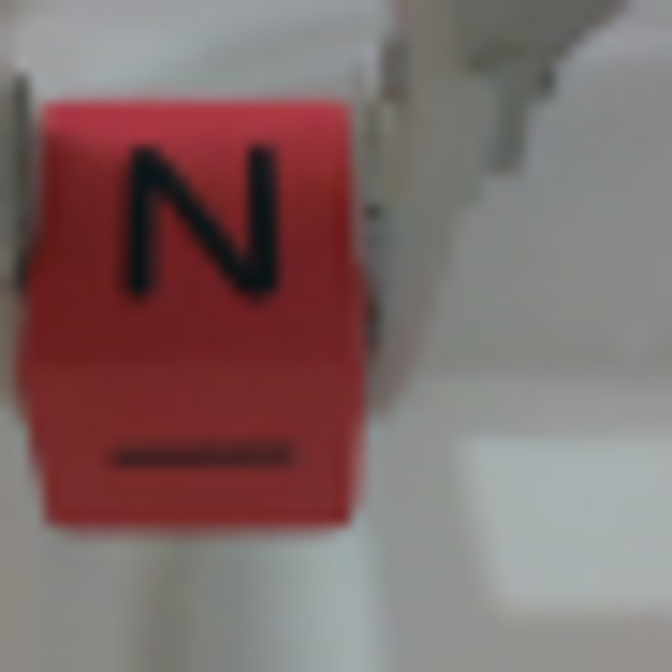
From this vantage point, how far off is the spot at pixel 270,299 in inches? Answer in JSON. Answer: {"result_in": 6.3}
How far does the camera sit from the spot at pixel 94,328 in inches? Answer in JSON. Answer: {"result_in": 6.3}
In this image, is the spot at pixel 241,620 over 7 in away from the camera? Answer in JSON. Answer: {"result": true}
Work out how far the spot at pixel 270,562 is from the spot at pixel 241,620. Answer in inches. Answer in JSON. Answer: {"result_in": 0.6}
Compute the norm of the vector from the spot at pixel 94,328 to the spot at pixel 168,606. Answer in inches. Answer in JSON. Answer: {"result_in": 6.5}
